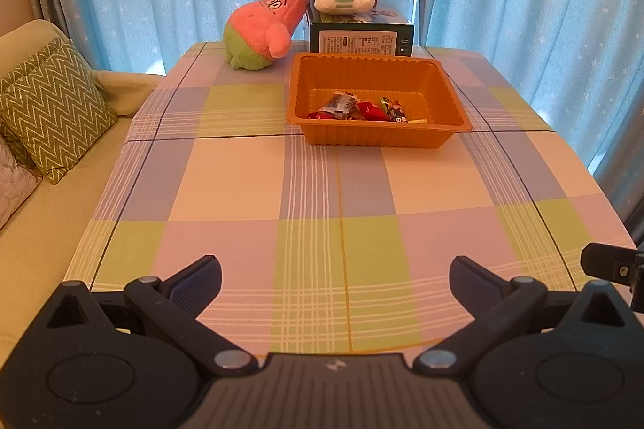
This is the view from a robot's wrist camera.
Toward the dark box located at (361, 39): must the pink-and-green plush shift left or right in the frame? Right.
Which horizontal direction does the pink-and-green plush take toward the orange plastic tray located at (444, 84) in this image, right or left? Right.
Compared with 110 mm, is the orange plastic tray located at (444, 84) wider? Yes.
